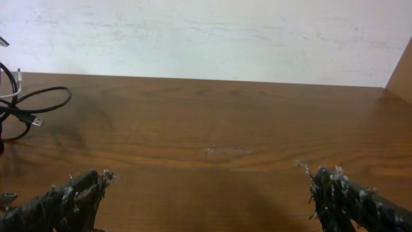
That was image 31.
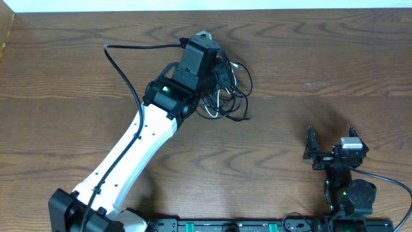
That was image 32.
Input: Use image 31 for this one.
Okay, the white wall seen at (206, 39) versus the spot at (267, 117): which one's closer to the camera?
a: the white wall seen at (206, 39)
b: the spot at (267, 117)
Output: b
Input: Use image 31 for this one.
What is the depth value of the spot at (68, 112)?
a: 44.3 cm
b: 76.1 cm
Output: a
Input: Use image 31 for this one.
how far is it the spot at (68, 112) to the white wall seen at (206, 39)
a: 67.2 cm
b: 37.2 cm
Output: b
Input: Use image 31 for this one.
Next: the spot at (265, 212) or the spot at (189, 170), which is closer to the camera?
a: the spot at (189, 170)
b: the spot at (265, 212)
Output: b
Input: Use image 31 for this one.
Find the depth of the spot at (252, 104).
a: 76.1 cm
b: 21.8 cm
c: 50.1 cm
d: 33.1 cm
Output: c
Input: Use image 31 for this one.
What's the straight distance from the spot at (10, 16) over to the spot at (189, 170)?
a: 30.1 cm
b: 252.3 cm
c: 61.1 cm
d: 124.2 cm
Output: c
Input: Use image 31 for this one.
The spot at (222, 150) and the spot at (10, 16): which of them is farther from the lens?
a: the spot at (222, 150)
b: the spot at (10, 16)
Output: b
